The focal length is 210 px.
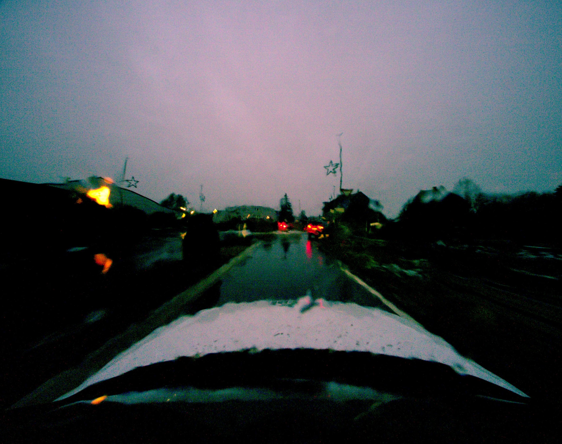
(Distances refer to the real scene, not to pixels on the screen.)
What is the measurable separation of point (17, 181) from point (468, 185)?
100 ft

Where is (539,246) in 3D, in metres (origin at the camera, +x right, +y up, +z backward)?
(17.75, -1.75, -14.69)

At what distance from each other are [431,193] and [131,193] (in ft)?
213

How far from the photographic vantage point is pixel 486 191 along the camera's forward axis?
18.7 metres

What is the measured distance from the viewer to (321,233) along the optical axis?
20.9 m

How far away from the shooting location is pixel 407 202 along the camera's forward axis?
3771cm

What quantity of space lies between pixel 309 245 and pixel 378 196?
1470 centimetres

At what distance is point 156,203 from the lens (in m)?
39.5

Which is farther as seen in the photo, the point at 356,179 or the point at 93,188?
the point at 93,188

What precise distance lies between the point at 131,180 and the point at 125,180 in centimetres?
59

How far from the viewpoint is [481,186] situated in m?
18.8

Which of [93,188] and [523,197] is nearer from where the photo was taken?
[93,188]

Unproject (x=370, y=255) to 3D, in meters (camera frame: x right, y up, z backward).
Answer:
(3.48, -1.41, -8.58)

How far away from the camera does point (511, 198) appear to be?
3729 centimetres

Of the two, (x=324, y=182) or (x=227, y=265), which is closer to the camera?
(x=227, y=265)

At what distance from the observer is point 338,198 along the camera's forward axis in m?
14.9

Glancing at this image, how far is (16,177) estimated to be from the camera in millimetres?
8747

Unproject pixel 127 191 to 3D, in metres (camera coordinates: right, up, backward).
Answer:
(-26.64, 4.94, -35.56)

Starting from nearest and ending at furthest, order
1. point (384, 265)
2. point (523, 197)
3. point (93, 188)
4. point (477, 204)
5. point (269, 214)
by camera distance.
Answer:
point (384, 265) < point (477, 204) < point (93, 188) < point (523, 197) < point (269, 214)

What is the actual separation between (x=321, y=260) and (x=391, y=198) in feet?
81.1

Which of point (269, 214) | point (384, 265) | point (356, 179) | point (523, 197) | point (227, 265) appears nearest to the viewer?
point (227, 265)

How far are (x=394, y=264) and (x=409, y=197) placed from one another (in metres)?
35.4

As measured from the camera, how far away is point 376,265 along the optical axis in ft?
24.7
